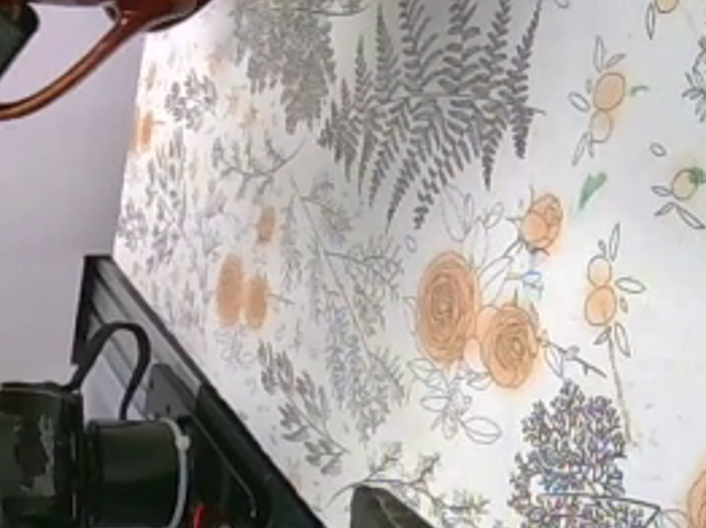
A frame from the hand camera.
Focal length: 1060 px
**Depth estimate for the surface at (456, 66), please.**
about 39.3 centimeters

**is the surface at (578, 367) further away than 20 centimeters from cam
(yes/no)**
yes

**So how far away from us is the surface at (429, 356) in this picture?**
about 38.9 centimeters

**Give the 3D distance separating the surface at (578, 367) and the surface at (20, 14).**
about 18.7 centimeters

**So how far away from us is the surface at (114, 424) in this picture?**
about 57.2 centimeters

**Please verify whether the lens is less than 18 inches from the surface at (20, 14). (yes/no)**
yes

